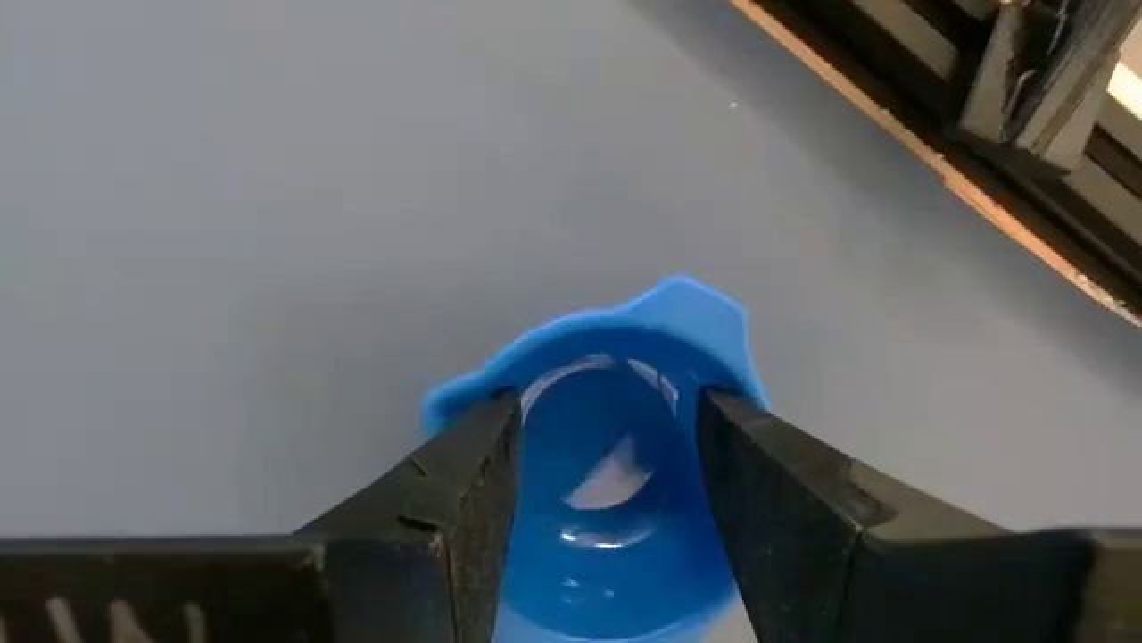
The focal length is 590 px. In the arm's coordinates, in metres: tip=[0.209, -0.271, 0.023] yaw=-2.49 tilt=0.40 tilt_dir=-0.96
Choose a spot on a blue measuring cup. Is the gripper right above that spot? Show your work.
Blue measuring cup: at (614, 468)
Spot straight below the gripper: (622, 421)
Error right in the picture ≈ -0.001 m
Error up in the picture ≈ -0.009 m
Picture right, in the arm's axes = (cos(yaw), sin(yaw)) = (cos(-2.49), sin(-2.49)) = (-0.795, -0.606)
Picture up, in the arm's axes = (-sin(yaw), cos(yaw)) = (0.606, -0.795)
Move = error right × picture right + error up × picture up = -0.001 × (-0.795, -0.606) + (-0.009) × (0.606, -0.795) = (-0.005, 0.008) m
Target = tip + move = (0.209, -0.271) + (-0.005, 0.008) = (0.204, -0.263) m
Distance to move = √((-0.005)² + 0.008²) = 0.009 m
Lined up (within 0.02 m)? 0.009 < 0.02, so yes
